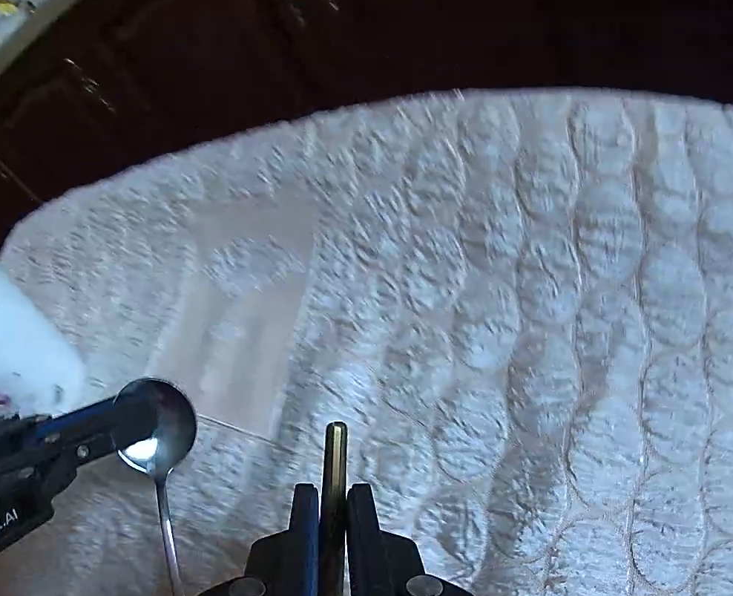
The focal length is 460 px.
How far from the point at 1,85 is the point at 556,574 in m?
1.065

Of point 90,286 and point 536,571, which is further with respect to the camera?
point 90,286

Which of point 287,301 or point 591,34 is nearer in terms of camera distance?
point 287,301

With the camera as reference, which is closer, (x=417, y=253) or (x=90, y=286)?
(x=417, y=253)

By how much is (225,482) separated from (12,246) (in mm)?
414

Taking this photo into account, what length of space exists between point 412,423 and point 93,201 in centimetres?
32.2

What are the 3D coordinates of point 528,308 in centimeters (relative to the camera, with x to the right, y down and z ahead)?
(7.0, 0.3, 18.9)

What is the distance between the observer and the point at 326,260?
9.33 inches

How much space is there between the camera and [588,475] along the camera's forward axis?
0.469 feet

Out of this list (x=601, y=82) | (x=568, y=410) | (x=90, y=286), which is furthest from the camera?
(x=601, y=82)

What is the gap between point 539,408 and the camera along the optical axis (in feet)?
0.541

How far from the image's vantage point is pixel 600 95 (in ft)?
0.617

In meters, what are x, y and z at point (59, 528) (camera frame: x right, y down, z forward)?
(-0.184, 0.131, 0.203)

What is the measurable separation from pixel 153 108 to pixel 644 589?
0.885m

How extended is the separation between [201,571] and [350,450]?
0.088 m

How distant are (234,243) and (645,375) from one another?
0.753 feet

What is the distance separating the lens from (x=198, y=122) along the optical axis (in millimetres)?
744

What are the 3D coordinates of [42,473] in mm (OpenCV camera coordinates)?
(-113, 56, 121)

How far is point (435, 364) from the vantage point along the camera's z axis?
0.192m

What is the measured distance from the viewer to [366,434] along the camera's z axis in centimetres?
18.4

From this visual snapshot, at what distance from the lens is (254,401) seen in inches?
8.35

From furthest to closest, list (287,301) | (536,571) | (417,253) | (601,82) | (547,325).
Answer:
1. (601,82)
2. (287,301)
3. (417,253)
4. (547,325)
5. (536,571)

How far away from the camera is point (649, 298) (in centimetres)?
16.6
